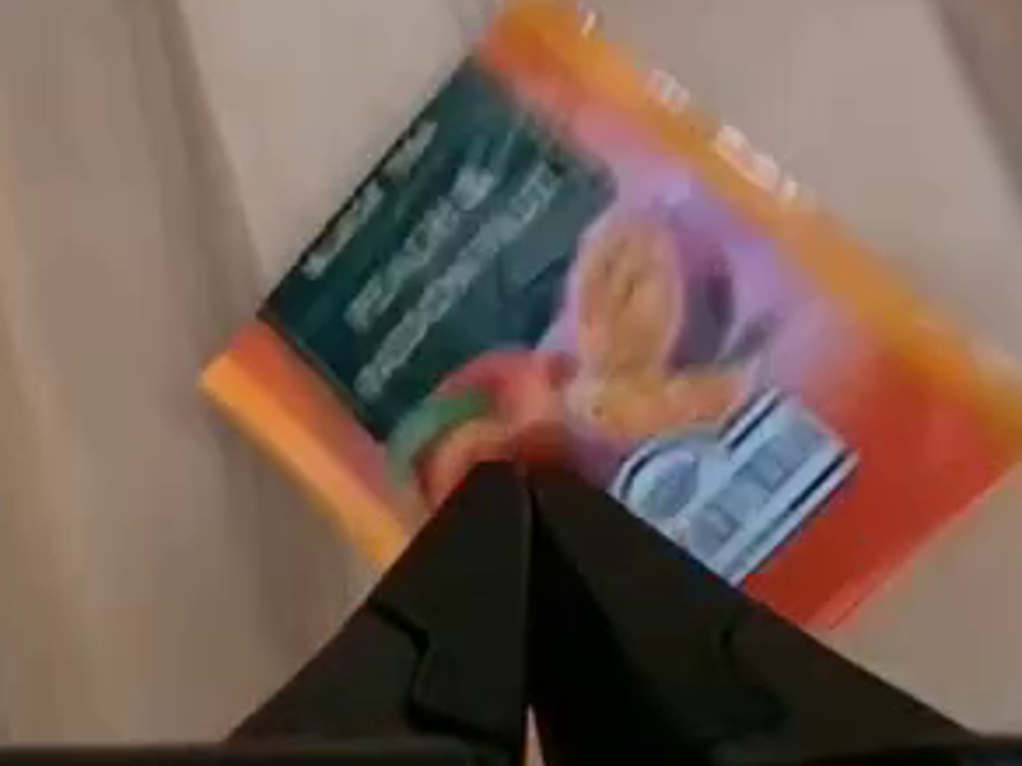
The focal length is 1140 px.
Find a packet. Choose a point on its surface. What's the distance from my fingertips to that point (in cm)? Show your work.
Where the fingertips would meet: pixel (542, 503), depth ≈ 10.9 cm
Packet: pixel (575, 295), depth ≈ 13.2 cm
Forward = object depth - fingertip depth = 13.2 - 10.9 = 2.3 cm
Right of the fingertips ≈ 0.6 cm
Down from the fingertips ≈ -2.0 cm
Straight-line distance = sqrt(forward^2 + right^2 + down^2) = sqrt(2.3^2 + 0.6^2 + (-2.0)^2) = 3.1 cm
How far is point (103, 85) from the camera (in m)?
0.165
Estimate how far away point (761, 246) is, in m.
0.124
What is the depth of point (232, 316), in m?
0.154
